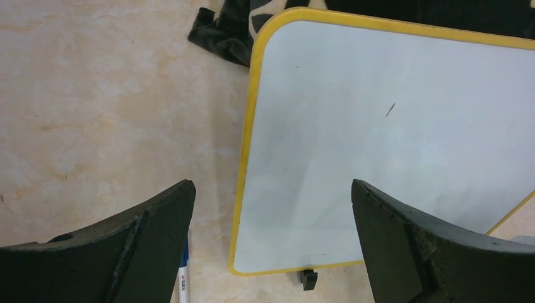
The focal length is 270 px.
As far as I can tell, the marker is 30.1 centimetres from the camera.
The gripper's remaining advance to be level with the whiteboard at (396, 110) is 7.2 centimetres.
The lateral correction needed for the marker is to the left.
